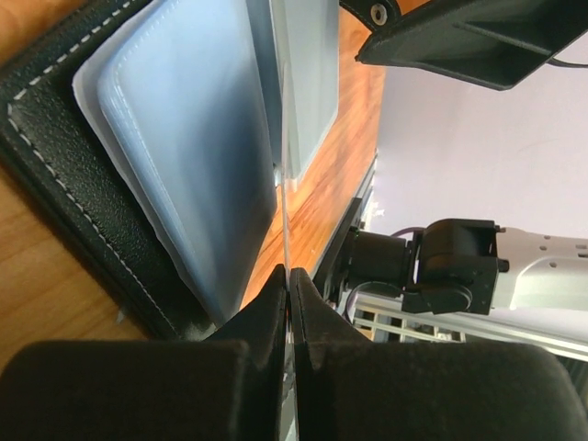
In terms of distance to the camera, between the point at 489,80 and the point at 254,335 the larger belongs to the point at 489,80.
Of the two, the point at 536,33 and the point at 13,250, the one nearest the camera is the point at 13,250.
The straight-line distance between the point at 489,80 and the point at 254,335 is 16.7 cm.
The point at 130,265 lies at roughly 8.3 cm from the camera.
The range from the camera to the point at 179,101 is 8.3 cm.
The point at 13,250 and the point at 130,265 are 2.4 cm apart.
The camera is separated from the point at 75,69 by 6.2 cm.
